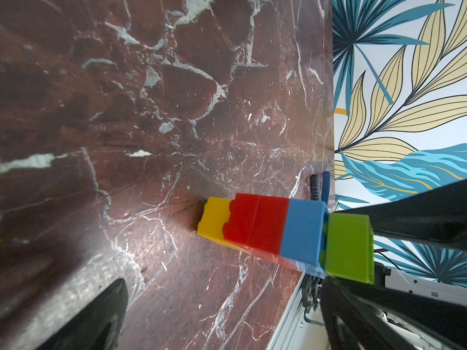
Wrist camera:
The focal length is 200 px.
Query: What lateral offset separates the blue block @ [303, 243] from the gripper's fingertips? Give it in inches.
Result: About 1.6 in to the right.
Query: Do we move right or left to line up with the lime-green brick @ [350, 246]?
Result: Easy: right.
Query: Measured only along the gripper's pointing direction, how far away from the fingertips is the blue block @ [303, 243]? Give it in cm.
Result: Something like 1.5 cm.
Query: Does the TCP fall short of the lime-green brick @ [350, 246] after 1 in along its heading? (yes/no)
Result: No
